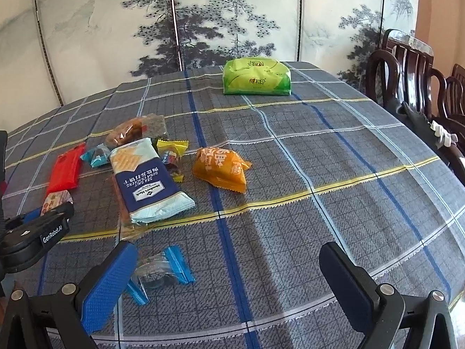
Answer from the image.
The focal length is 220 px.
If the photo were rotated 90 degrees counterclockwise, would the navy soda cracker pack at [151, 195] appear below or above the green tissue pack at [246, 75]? Below.
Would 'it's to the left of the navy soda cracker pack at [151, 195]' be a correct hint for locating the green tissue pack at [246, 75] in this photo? No.
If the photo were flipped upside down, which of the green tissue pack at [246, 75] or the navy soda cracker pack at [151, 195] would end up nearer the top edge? The navy soda cracker pack.
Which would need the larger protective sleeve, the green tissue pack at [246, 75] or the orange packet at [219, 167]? The green tissue pack.
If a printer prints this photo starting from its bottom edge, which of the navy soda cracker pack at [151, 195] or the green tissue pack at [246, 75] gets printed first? The navy soda cracker pack.
